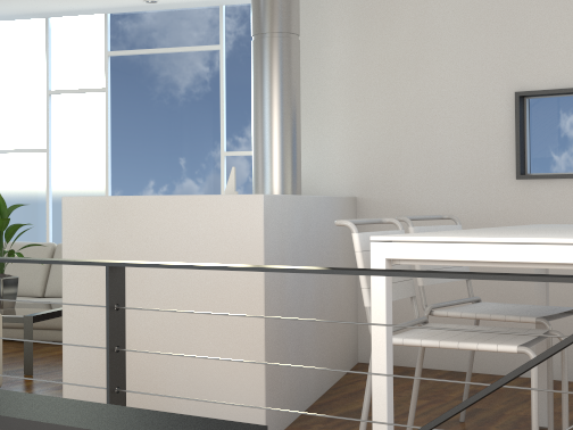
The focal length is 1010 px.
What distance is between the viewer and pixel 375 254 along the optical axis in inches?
98.8

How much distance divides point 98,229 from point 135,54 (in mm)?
4911

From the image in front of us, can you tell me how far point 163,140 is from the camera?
8188mm

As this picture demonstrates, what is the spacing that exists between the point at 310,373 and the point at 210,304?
32.1 inches

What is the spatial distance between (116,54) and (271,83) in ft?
13.5

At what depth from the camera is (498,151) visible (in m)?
4.82

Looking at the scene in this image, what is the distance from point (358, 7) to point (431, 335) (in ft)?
8.94

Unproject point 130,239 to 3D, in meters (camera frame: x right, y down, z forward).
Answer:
(-0.55, 0.09, 3.51)

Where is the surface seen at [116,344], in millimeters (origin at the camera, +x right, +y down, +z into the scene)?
(-308, 234, 1816)

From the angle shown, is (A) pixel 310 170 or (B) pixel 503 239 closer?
(B) pixel 503 239

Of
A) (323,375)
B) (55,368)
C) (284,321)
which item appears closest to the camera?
(284,321)

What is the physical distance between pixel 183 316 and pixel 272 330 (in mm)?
310

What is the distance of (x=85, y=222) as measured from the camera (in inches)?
140

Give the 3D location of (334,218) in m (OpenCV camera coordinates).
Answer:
(0.22, 0.02, 4.62)

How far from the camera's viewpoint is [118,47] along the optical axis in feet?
27.2

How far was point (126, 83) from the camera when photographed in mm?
8262

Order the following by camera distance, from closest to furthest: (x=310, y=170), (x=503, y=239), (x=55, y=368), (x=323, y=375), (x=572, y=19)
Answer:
(x=503, y=239) < (x=323, y=375) < (x=572, y=19) < (x=55, y=368) < (x=310, y=170)

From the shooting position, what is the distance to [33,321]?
4.83 meters

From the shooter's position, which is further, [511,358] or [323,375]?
[511,358]

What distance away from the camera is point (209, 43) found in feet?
26.5

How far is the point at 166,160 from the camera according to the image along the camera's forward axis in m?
8.19

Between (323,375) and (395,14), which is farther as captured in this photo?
(395,14)

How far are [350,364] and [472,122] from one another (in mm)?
1309
